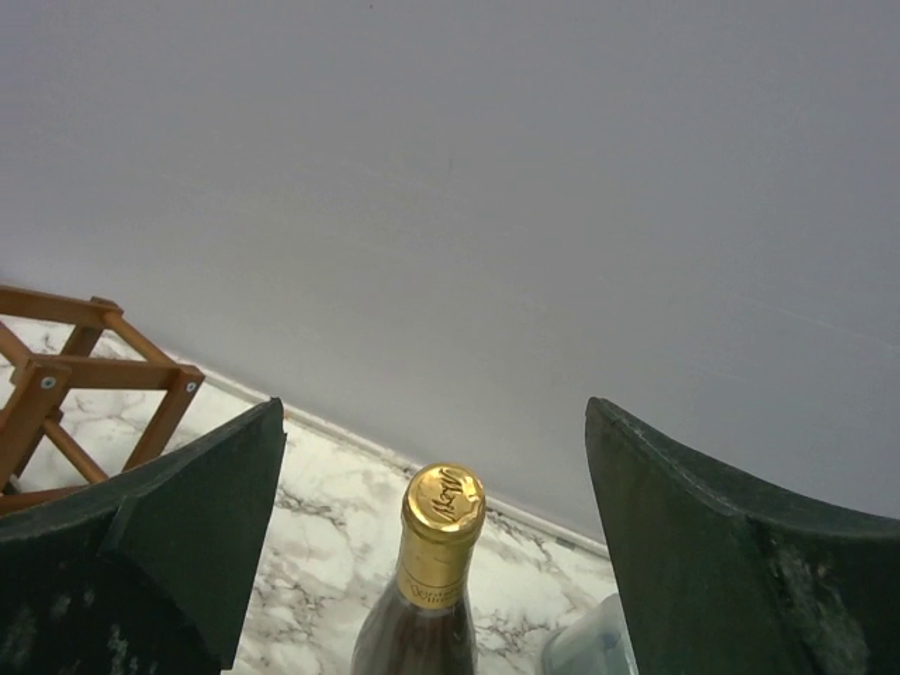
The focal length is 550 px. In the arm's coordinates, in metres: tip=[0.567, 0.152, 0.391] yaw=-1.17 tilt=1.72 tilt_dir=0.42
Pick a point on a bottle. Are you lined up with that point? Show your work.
Bottle: pixel (416, 632)
Spot straight below the gripper: (415, 530)
Error right in the image ≈ 0.007 m
Error up in the image ≈ -0.005 m
Image right, in the arm's axes = (cos(yaw), sin(yaw)) = (cos(-1.17), sin(-1.17)) = (0.390, -0.921)
Image up, in the arm's axes = (-sin(yaw), cos(yaw)) = (0.921, 0.390)
Move = error right * image right + error up * image up = 0.007 * (0.390, -0.921) + (-0.005) * (0.921, 0.390) = (-0.002, -0.008) m
Target = tip + move = (0.567, 0.152) + (-0.002, -0.008) = (0.565, 0.144) m
Distance to move = sqrt((-0.002)^2 + (-0.008)^2) = 0.008 m
Lined up (within 0.02 m)? 0.008 < 0.02, so yes
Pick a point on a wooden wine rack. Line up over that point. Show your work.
Wooden wine rack: pixel (45, 378)
Spot straight below the gripper: (415, 530)
Error right in the image ≈ -0.217 m
Error up in the image ≈ 0.128 m
Image right, in the arm's axes = (cos(yaw), sin(yaw)) = (cos(-1.17), sin(-1.17)) = (0.390, -0.921)
Image up, in the arm's axes = (-sin(yaw), cos(yaw)) = (0.921, 0.390)
Move = error right * image right + error up * image up = -0.217 * (0.390, -0.921) + 0.128 * (0.921, 0.390) = (0.033, 0.250) m
Target = tip + move = (0.567, 0.152) + (0.033, 0.250) = (0.600, 0.402) m
Distance to move = sqrt(0.033^2 + 0.250^2) = 0.252 m
Lined up already (within 0.02 m)? 0.252 >= 0.02, so no
